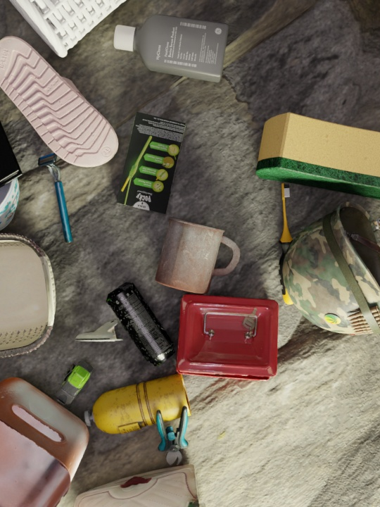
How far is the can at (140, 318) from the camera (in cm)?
103.4
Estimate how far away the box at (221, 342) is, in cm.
102.7
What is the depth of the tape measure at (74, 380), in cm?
103.4
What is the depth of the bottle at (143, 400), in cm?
103.3
